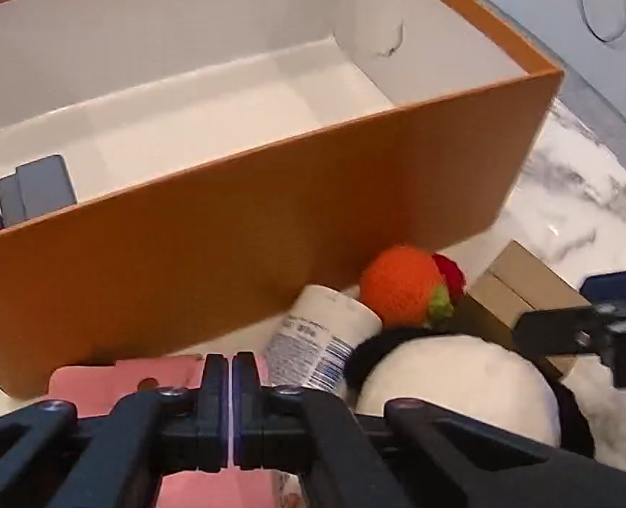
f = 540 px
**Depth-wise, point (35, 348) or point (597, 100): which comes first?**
Point (35, 348)

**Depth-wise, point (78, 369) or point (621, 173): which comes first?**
Point (78, 369)

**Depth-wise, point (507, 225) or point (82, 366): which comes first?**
Point (82, 366)

